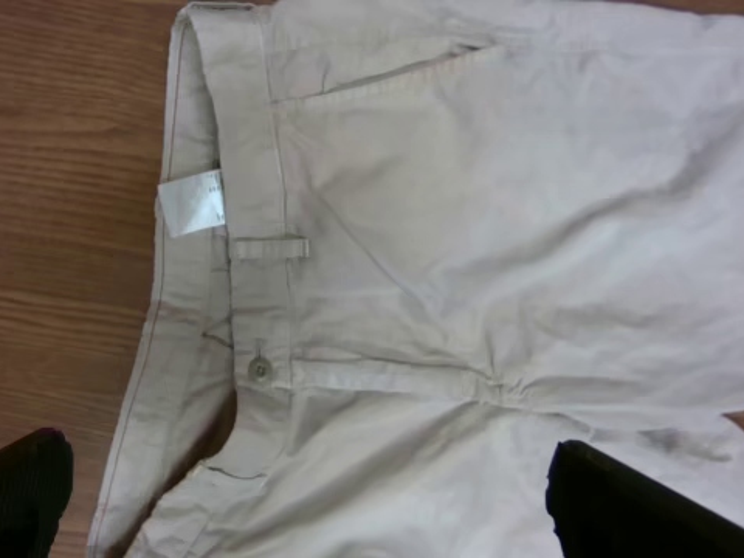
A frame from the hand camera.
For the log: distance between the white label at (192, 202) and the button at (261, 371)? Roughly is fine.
13 cm
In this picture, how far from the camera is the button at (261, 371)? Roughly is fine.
37 cm
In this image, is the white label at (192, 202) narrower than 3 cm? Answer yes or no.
No
